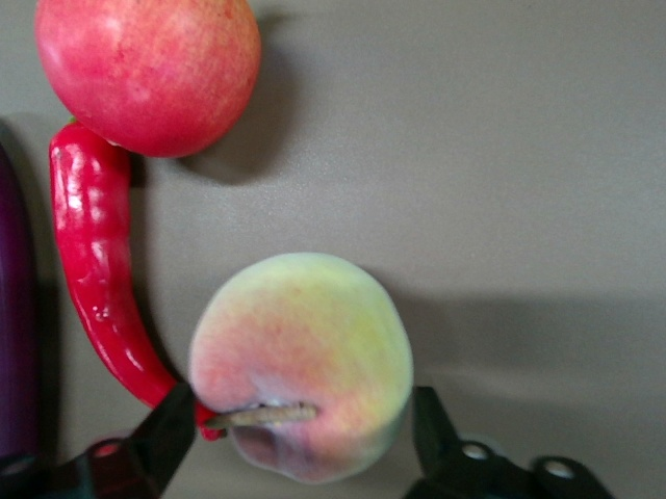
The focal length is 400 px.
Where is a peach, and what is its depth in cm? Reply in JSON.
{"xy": [302, 330], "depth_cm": 11.7}
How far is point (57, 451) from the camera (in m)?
0.206
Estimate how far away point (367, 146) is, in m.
0.184
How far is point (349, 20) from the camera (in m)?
0.186
